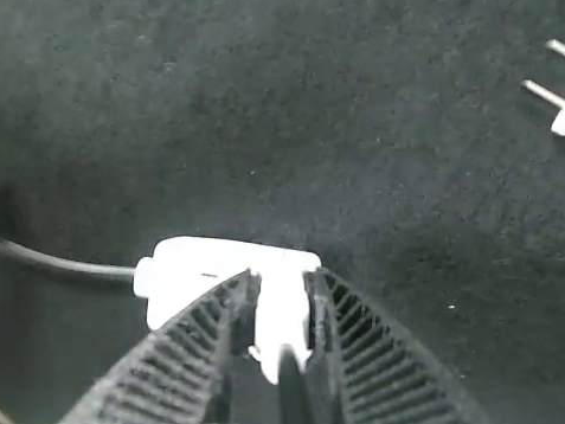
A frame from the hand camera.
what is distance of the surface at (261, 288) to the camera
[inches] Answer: The camera is separated from the surface at (261, 288) by 5.1 in.
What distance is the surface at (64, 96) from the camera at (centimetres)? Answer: In this image, the depth of the surface at (64, 96) is roughly 18.0 cm.
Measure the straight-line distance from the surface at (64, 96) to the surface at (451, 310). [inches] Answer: As the crow flies, the surface at (64, 96) to the surface at (451, 310) is 5.5 in.
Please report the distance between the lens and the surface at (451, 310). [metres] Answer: Along the camera's viewing axis, the surface at (451, 310) is 0.160 m out.
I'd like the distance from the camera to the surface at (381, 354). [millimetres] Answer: In camera coordinates, the surface at (381, 354) has a depth of 100 mm.
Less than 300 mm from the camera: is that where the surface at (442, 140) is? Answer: Yep.
